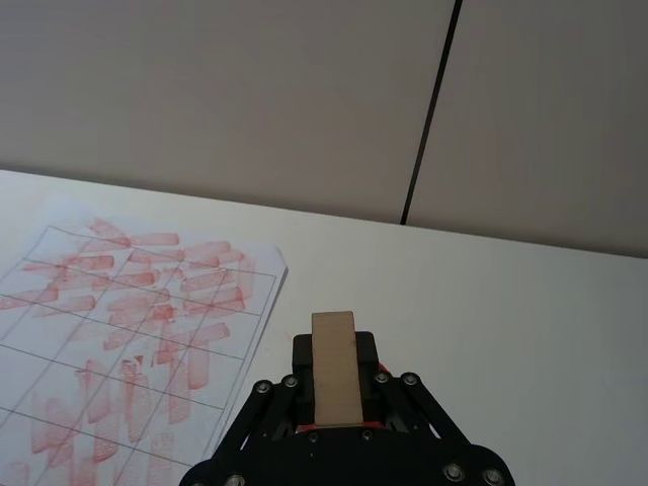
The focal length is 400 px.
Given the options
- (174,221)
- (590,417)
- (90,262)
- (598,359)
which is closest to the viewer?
(590,417)

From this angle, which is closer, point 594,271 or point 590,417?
point 590,417

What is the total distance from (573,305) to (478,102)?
16.8 centimetres

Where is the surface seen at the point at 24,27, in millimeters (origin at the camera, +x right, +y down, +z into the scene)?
(-212, -153, 281)

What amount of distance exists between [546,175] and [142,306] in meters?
0.31

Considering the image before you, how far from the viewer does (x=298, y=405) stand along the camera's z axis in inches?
5.67

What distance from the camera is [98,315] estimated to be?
27.3 cm

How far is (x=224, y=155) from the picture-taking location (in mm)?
331

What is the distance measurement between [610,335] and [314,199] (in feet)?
0.81

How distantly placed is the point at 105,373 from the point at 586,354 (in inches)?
12.62

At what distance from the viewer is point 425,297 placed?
0.30 m

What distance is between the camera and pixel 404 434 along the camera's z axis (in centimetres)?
11.3

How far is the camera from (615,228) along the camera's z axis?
317 mm

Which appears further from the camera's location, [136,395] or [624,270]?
[624,270]

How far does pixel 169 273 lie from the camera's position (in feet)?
0.97

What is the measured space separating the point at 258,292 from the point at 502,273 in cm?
18.9

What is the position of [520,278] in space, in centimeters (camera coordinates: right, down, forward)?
(15.5, 2.8, 31.0)

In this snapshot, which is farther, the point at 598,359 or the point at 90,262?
the point at 90,262

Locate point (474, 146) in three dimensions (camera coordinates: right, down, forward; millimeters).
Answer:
(110, -70, 288)

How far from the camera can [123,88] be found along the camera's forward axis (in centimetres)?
30.2

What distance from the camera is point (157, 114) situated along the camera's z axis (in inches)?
12.36

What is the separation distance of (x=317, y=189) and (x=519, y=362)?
20.1 centimetres

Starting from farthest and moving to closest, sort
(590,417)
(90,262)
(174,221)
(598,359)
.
1. (174,221)
2. (90,262)
3. (598,359)
4. (590,417)
